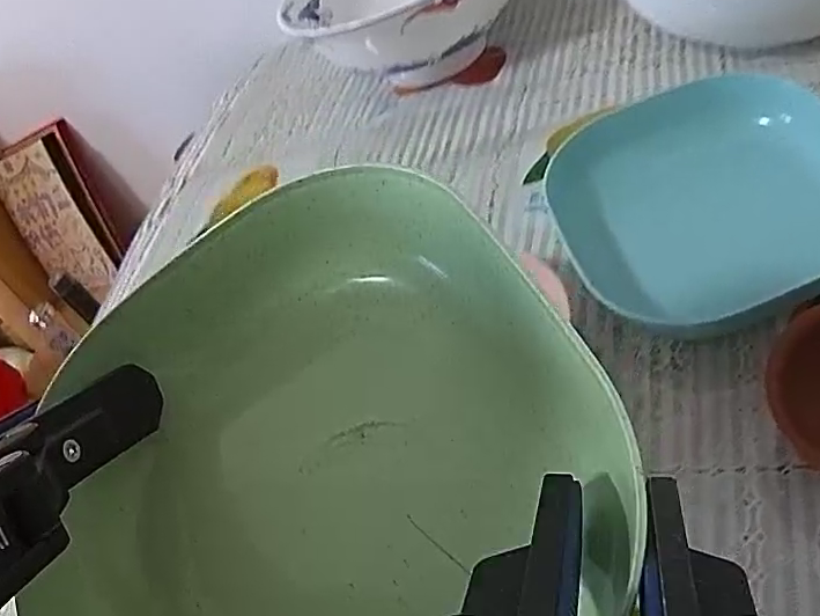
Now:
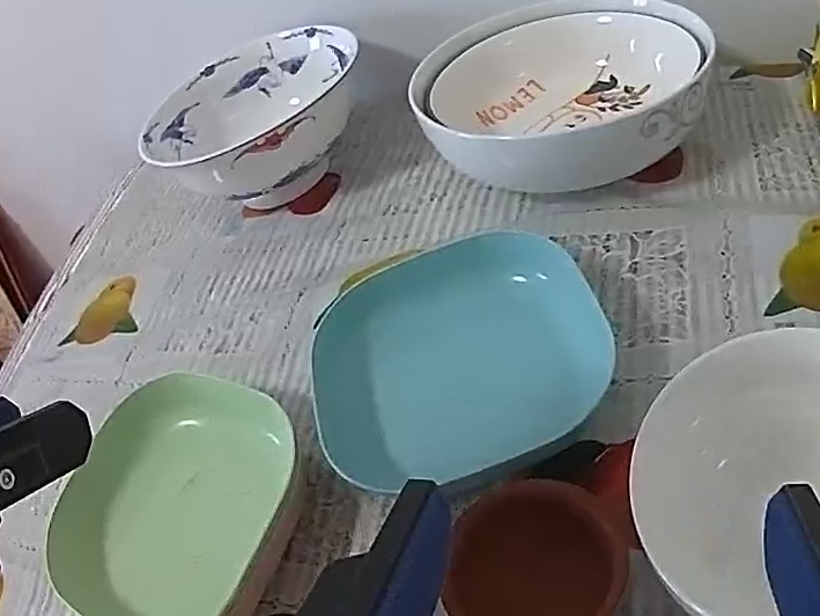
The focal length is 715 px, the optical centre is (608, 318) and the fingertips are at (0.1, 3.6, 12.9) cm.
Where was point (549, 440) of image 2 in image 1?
out of view
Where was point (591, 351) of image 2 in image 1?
out of view
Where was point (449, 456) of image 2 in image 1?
[716, 295]
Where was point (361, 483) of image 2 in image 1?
[640, 320]
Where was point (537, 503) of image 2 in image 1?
out of view
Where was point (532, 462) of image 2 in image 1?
[819, 291]
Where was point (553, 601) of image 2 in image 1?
out of view
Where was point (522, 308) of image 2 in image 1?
[770, 148]
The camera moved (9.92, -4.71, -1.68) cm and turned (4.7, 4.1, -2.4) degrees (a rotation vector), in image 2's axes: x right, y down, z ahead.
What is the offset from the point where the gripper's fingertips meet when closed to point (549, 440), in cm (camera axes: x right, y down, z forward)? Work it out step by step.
Match in image 1: out of view, so can't triangulate
Estimated depth ≈ 28.5 cm
Right of the camera = (x − centre x) × depth ÷ focal length = (549 − 608) × 28.5 ÷ 715 = -2.4 cm
Down from the camera = (y − centre y) × depth ÷ focal length = (440 − 318) × 28.5 ÷ 715 = 4.9 cm
From the fingertips = (right, down, depth) − fingertips = (-2.4, 4.9, 28.5) − (0.1, 3.6, 12.9) = (-2.5, 1.3, 15.6) cm
Would closing now pinch that exact spot? no
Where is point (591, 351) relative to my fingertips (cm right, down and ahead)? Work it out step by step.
Match in image 1: out of view, so can't triangulate
Estimated depth ≈ 33.0 cm
Right of the camera = (x − centre x) × depth ÷ focal length = (591 − 608) × 33.0 ÷ 715 = -0.8 cm
Down from the camera = (y − centre y) × depth ÷ focal length = (351 − 318) × 33.0 ÷ 715 = 1.5 cm
From the fingertips = (right, down, depth) − fingertips = (-0.8, 1.5, 33.0) − (0.1, 3.6, 12.9) = (-0.9, -2.1, 20.1) cm
Would closing now pinch that exact spot? no
